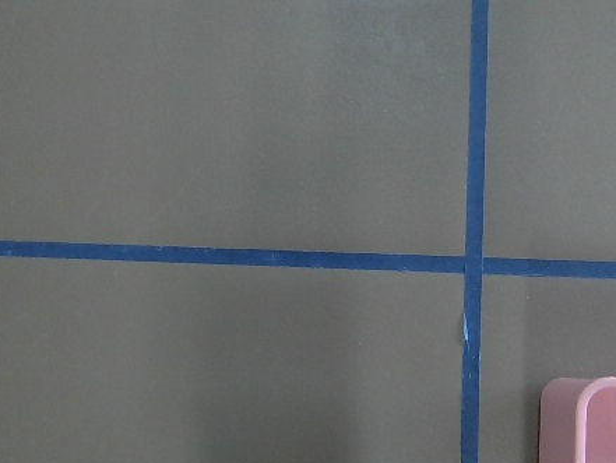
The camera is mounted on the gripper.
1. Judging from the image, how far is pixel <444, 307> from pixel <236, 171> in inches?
Around 6.0 in.
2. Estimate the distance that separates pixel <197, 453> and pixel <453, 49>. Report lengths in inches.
Around 11.5 in.
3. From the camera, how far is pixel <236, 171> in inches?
Around 16.0 in.
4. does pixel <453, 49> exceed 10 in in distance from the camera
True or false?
True.
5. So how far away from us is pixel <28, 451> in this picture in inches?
Around 15.7 in.
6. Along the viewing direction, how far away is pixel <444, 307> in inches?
Around 15.0 in.
